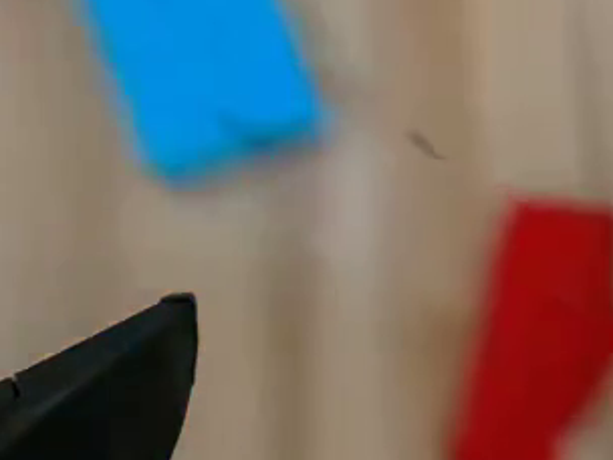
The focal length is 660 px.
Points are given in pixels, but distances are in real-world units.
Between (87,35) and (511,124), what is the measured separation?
0.520ft

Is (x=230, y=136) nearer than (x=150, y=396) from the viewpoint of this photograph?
No

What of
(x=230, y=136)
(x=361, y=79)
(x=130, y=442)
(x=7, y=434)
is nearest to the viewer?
(x=7, y=434)

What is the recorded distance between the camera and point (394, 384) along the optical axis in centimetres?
23.5

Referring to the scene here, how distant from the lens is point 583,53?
9.91 inches

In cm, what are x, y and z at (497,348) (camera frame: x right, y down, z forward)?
(6.8, 4.2, 22.9)

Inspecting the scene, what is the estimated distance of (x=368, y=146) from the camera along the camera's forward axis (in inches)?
9.47

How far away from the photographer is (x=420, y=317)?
23.7 cm

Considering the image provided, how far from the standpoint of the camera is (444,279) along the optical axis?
239 mm

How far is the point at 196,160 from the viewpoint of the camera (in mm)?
219

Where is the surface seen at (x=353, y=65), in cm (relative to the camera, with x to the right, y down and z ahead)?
(1.8, -6.2, 24.3)

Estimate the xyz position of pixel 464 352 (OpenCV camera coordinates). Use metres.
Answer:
(0.059, 0.045, 0.238)

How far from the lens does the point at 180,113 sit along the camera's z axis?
0.22m

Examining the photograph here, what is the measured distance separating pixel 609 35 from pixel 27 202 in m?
0.23

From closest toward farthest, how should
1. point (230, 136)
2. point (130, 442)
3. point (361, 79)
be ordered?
point (130, 442) < point (230, 136) < point (361, 79)

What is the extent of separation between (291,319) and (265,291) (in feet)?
0.04

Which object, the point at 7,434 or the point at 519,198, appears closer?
the point at 7,434

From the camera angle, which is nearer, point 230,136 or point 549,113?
point 230,136

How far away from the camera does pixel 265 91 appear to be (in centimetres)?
22.3

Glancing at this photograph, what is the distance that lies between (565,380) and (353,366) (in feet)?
0.25

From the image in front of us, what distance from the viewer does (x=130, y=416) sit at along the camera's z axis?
8.6 cm

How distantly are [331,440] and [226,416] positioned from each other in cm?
3.7

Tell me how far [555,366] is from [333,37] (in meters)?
0.14
